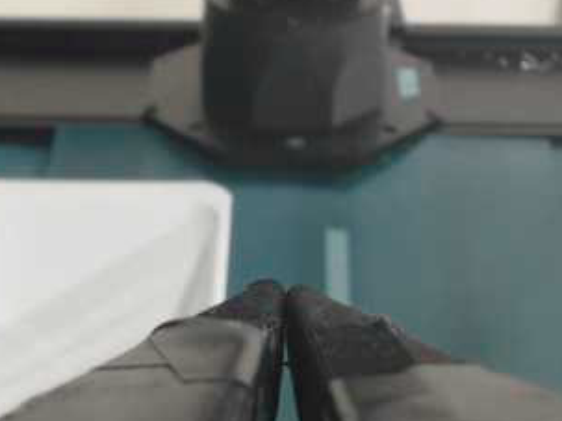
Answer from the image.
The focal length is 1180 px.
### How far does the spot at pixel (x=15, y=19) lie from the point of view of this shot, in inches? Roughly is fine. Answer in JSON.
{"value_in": 38}

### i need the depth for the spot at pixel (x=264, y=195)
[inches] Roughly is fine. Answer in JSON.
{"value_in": 30}

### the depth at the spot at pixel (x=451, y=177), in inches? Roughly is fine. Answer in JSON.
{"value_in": 32}

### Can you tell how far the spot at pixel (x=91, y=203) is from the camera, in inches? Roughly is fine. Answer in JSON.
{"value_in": 20}

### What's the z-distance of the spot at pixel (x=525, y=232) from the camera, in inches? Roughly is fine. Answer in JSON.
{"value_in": 29}

